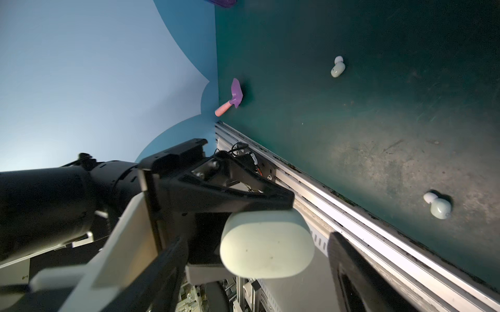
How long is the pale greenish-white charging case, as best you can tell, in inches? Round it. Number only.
2
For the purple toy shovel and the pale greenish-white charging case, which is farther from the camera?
purple toy shovel
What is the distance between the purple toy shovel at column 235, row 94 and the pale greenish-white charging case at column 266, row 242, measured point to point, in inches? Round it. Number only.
19
